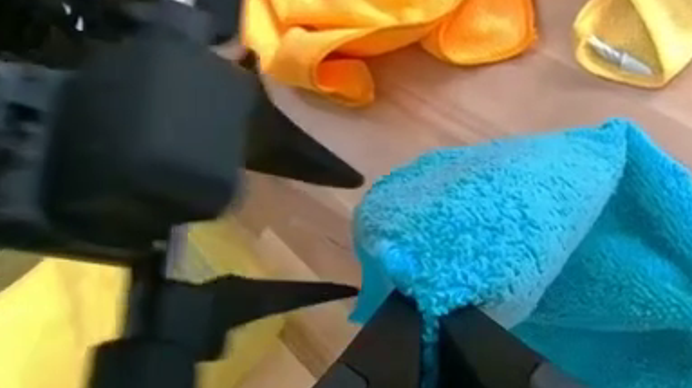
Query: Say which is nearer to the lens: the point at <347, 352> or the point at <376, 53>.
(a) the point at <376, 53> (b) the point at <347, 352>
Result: b
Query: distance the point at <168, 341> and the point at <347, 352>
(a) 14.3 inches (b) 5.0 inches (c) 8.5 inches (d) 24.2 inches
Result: b
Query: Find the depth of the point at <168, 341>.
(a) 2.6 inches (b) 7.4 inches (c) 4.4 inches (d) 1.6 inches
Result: b
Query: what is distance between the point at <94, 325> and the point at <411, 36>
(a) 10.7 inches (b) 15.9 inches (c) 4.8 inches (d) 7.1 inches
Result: a
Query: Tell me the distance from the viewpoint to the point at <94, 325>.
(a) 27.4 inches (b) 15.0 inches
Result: b
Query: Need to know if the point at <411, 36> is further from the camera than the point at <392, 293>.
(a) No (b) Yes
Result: b
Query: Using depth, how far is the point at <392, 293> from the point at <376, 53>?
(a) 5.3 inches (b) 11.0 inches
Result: b
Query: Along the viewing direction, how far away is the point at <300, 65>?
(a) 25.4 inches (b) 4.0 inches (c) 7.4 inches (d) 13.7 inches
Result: d
